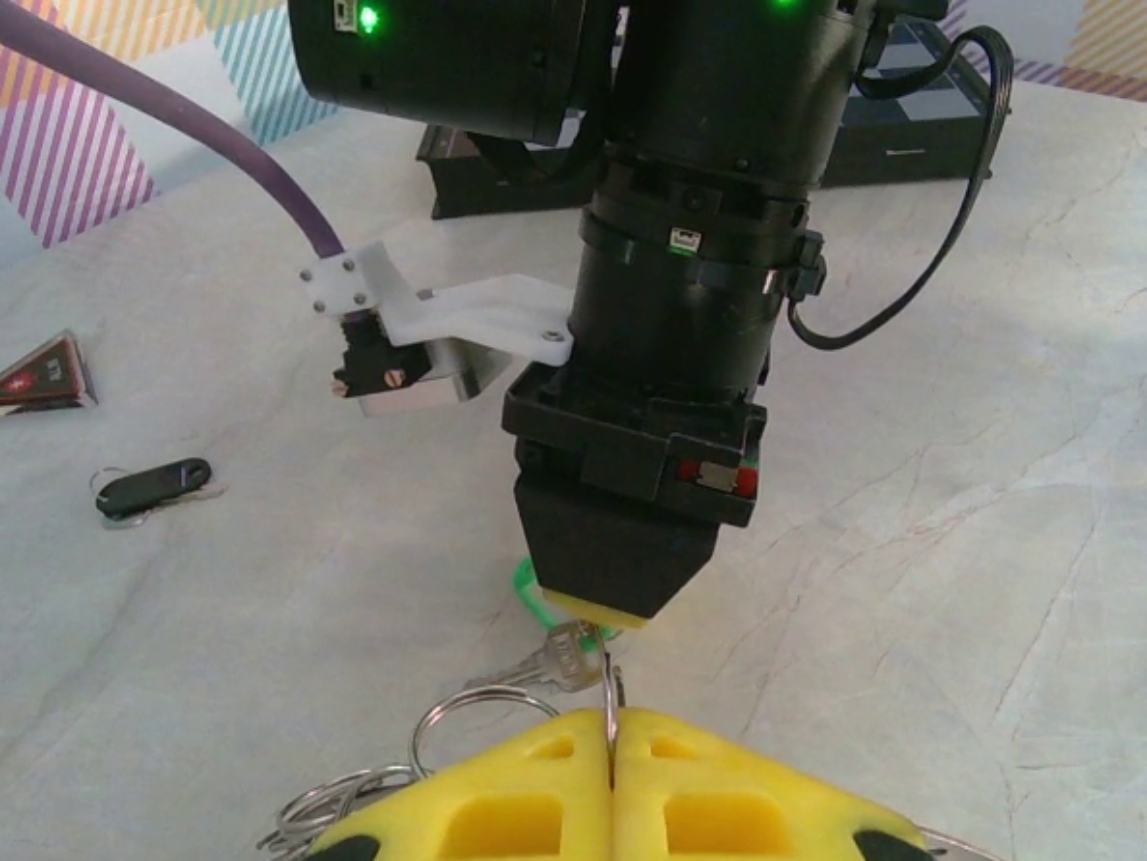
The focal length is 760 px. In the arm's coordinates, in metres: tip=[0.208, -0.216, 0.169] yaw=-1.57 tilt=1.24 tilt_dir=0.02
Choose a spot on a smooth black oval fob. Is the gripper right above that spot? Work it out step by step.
Smooth black oval fob: at (155, 485)
Spot straight below the gripper: below the image
Error right in the image ≈ -0.214 m
Error up in the image ≈ 0.194 m
Image right, in the arm's axes = (cos(yaw), sin(yaw)) = (cos(-1.57), sin(-1.57)) = (0.001, -1.000)
Image up, in the arm's axes = (-sin(yaw), cos(yaw)) = (1.000, 0.001)
Move = error right * image right + error up * image up = -0.214 * (0.001, -1.000) + 0.194 * (1.000, 0.001) = (0.194, 0.214) m
New position = tip + move = (0.208, -0.216) + (0.194, 0.214) = (0.402, -0.002) m
Length of the move = sqrt(0.194^2 + 0.214^2) = 0.289 m
Lined up (within 0.02 m)? 0.289 >= 0.02, so no
